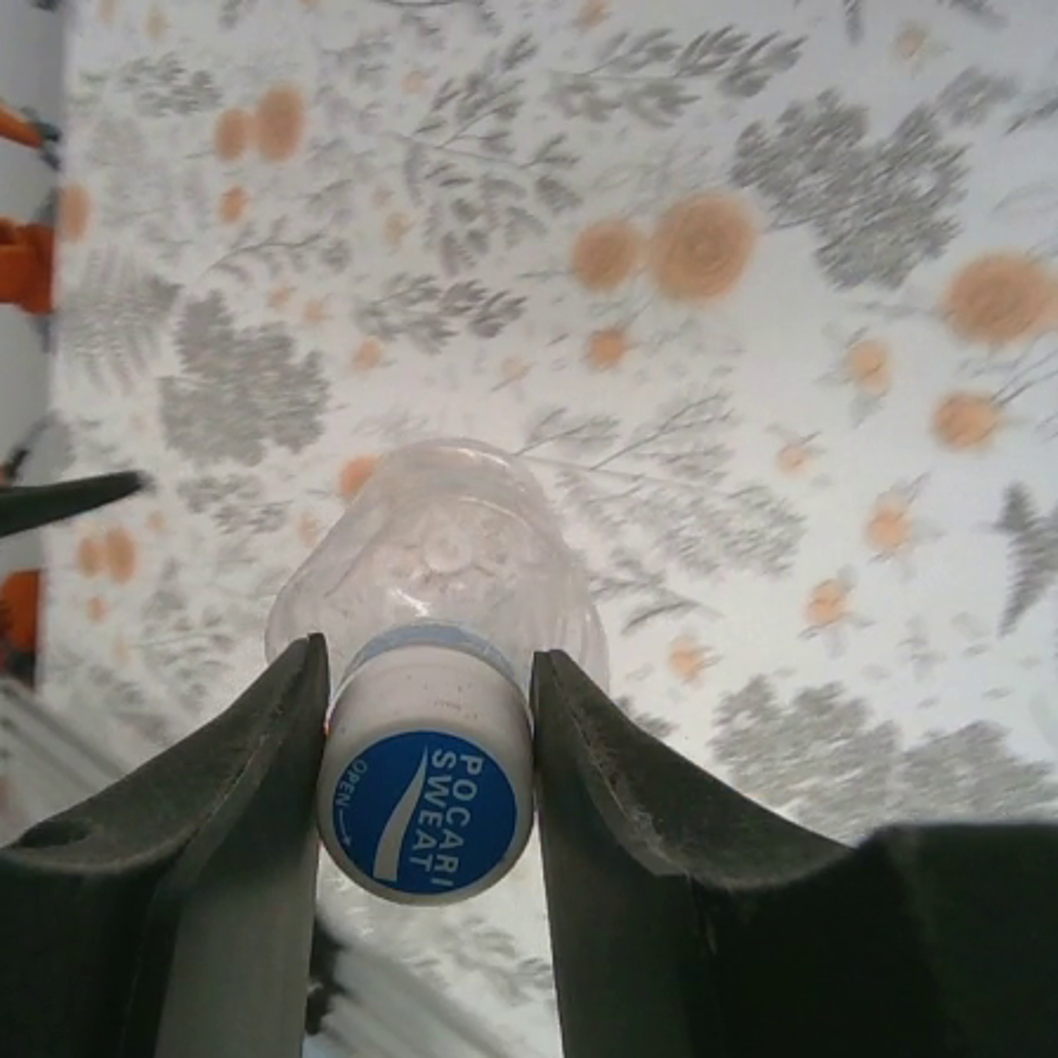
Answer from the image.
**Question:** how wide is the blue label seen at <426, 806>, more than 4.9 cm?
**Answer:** No

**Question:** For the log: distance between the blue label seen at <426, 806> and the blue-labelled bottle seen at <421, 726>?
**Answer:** 1.1 cm

